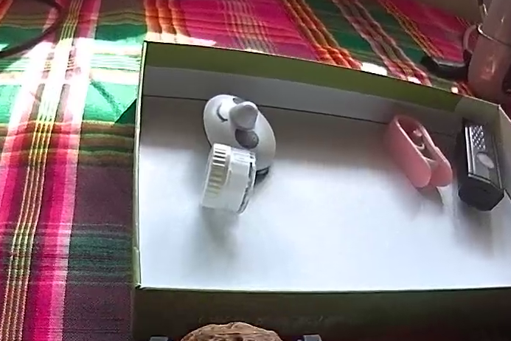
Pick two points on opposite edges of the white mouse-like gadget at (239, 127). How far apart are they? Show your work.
Physical span ≈ 4.0 cm
Edges: (206, 104), (274, 153)
Span in the image = √((274 - 206)² + (153 - 104)²) = 84 px
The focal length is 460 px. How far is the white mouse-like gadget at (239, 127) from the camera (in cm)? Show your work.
Depth = focal length × physical span / span in the image = 460 × 4.0 / 84 = 21.9 cm
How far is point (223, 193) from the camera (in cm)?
18.3
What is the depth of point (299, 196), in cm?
21.7
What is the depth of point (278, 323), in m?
0.16
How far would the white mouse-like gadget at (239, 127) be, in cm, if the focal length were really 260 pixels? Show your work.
Depth = focal length × physical span / span in the image = 260 × 4.0 / 84 = 12.4 cm
